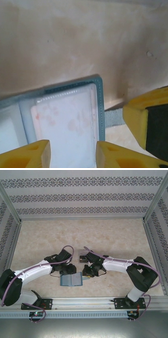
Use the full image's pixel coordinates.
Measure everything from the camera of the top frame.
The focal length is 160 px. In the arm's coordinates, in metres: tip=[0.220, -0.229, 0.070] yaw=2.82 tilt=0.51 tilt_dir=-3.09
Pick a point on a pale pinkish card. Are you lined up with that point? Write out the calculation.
Pale pinkish card: pixel (66, 133)
Spot straight below the gripper: (48, 117)
Error right in the picture ~ 0.017 m
Error up in the picture ~ -0.020 m
Picture right, in the arm's axes = (cos(yaw), sin(yaw)) = (cos(2.82), sin(2.82)) = (-0.949, 0.316)
Picture up, in the arm's axes = (-sin(yaw), cos(yaw)) = (-0.316, -0.949)
Move = error right * picture right + error up * picture up = 0.017 * (-0.949, 0.316) + (-0.020) * (-0.316, -0.949) = (-0.010, 0.024) m
New position = tip + move = (0.220, -0.229) + (-0.010, 0.024) = (0.210, -0.205) m
Length of the move = sqrt((-0.010)**2 + 0.024**2) = 0.026 m
Lined up (within 0.02 m)? 0.026 >= 0.02, so no
